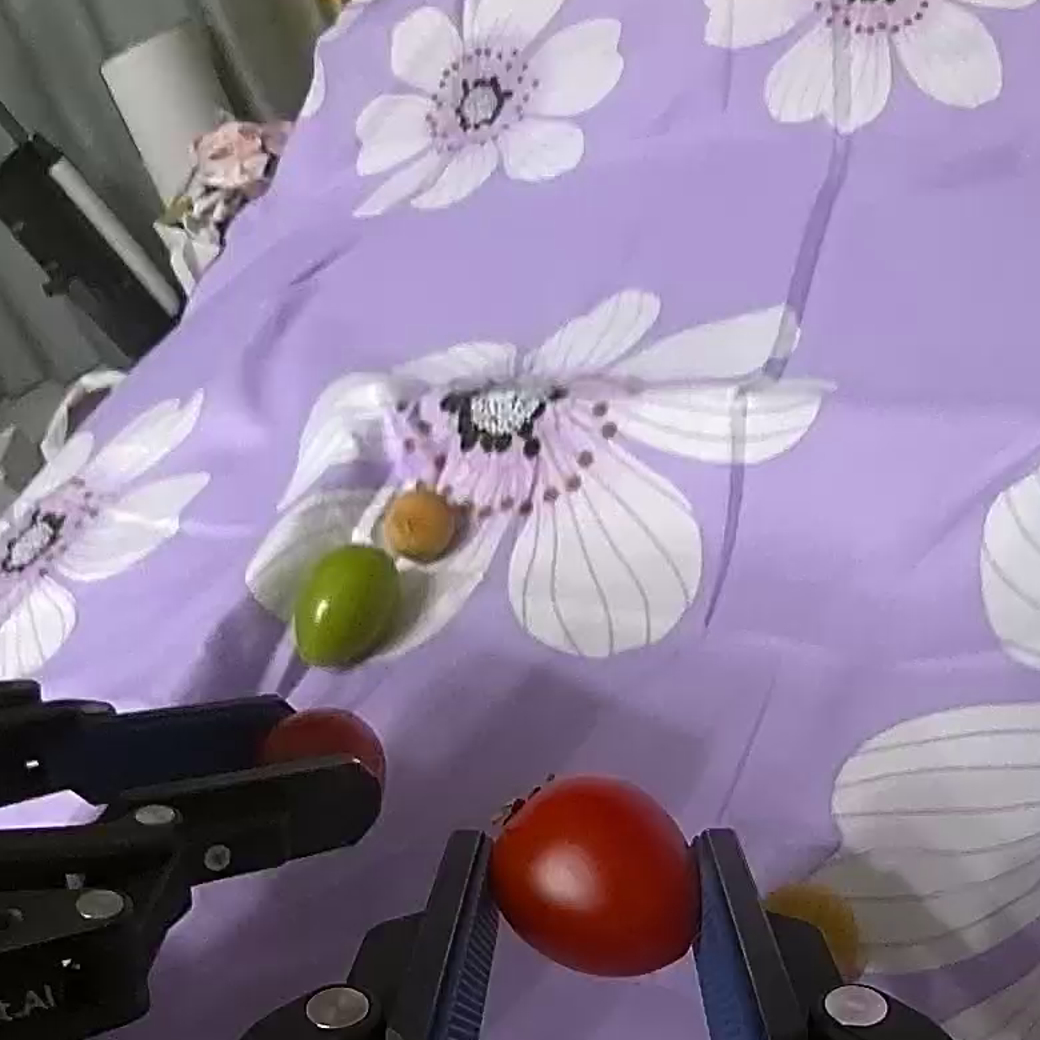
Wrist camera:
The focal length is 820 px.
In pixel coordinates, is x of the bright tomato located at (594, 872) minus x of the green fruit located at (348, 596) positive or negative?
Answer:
positive
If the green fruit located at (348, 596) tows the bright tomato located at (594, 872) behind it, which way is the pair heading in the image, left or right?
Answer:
left
